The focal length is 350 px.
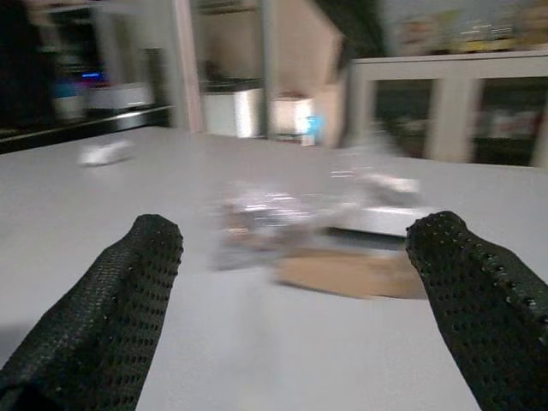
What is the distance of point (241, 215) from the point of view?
1.169 feet

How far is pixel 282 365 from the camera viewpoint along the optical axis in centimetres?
21.3

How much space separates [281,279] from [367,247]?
0.093 metres

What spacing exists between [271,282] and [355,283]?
0.069m

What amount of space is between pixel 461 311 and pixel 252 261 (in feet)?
0.818

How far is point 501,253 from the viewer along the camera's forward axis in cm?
7.3

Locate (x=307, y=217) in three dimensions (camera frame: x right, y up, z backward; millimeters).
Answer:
(34, -17, -356)

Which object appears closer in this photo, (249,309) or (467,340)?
(467,340)

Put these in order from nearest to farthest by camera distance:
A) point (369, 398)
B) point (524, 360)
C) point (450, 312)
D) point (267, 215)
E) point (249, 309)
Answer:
1. point (524, 360)
2. point (450, 312)
3. point (369, 398)
4. point (249, 309)
5. point (267, 215)

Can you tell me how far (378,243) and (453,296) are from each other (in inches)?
10.40

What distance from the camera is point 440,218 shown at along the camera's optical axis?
0.092 m

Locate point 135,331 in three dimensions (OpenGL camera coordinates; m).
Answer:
(-0.028, -0.027, -0.072)

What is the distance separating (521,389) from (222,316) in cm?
21.7

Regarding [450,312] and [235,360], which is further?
[235,360]

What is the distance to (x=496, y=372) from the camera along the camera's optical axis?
68mm

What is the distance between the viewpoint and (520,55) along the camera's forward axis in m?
0.923

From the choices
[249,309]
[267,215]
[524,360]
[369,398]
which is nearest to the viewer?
[524,360]

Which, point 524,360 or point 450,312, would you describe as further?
point 450,312

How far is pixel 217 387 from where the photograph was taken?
0.200 meters

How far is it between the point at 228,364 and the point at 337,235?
0.579 feet

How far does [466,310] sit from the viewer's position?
0.077 m

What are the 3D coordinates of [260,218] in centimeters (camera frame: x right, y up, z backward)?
(-1.4, -1.8, -35.2)

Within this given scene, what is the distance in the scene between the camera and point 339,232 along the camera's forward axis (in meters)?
0.356
